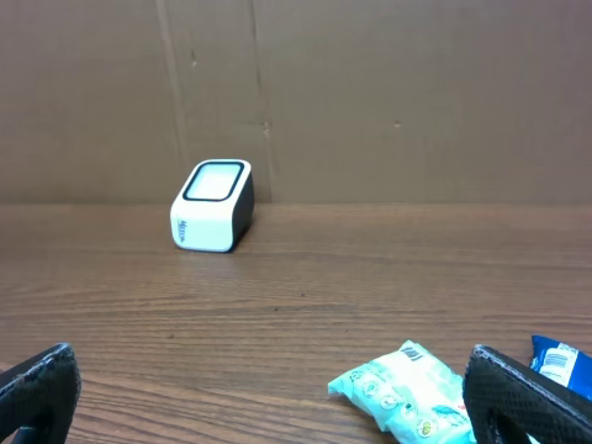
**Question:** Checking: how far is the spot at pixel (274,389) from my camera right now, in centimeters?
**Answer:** 31.7 centimeters

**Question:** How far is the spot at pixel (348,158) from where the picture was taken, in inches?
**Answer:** 23.9 inches

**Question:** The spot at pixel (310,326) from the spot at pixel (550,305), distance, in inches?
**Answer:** 8.9 inches

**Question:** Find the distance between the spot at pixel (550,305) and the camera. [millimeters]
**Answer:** 389 millimeters

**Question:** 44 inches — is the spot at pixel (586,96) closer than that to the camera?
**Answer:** yes

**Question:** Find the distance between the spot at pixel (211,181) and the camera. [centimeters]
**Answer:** 54.2 centimeters

